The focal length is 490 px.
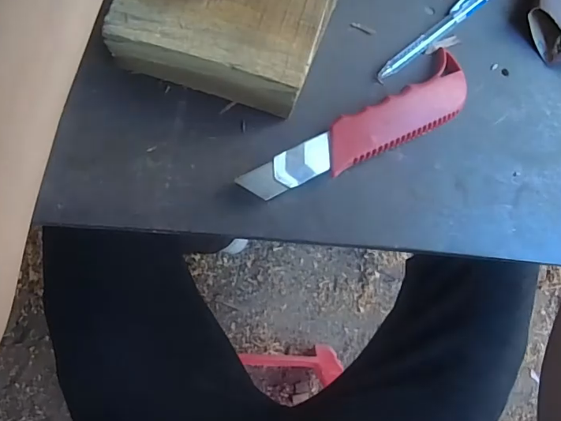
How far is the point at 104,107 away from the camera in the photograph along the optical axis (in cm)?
25.9

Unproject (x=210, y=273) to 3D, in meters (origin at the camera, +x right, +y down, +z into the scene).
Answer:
(-0.137, 0.123, 0.941)

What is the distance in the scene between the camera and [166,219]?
0.840 feet

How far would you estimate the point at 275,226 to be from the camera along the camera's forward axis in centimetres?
26.4

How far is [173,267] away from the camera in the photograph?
0.444 m

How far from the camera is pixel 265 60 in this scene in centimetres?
23.5

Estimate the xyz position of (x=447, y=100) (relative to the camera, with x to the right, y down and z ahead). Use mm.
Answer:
(103, -69, 283)

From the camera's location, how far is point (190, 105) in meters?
0.269

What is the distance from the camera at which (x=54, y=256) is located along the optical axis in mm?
435

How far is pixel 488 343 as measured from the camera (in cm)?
39.5

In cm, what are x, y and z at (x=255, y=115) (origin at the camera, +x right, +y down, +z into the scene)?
(-1.3, -5.4, 27.4)

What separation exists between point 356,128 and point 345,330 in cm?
79.0

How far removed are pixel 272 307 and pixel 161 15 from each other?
79.8cm

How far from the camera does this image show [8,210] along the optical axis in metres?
0.153
